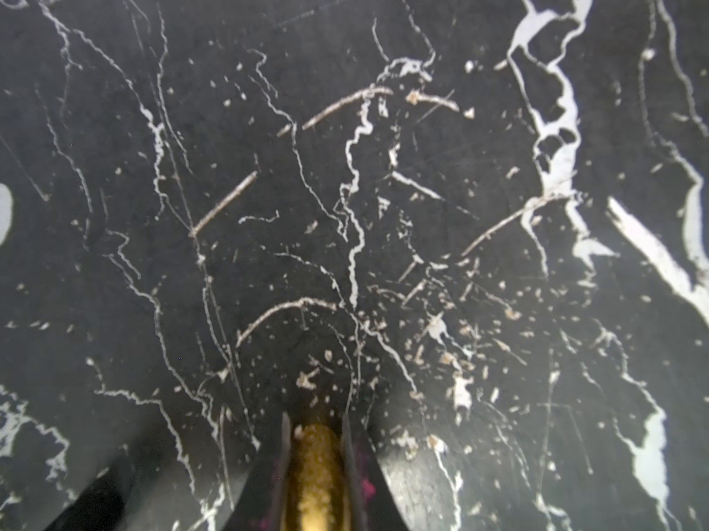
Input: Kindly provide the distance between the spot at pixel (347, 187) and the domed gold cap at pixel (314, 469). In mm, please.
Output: about 78 millimetres
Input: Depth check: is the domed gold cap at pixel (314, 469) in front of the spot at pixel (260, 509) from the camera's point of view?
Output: no
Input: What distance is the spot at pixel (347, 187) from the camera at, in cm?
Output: about 9.8 centimetres
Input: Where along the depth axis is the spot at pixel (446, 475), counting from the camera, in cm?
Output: about 10.5 centimetres
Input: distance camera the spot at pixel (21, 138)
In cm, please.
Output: about 8.4 centimetres
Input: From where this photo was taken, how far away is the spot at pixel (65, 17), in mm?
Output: about 85 millimetres
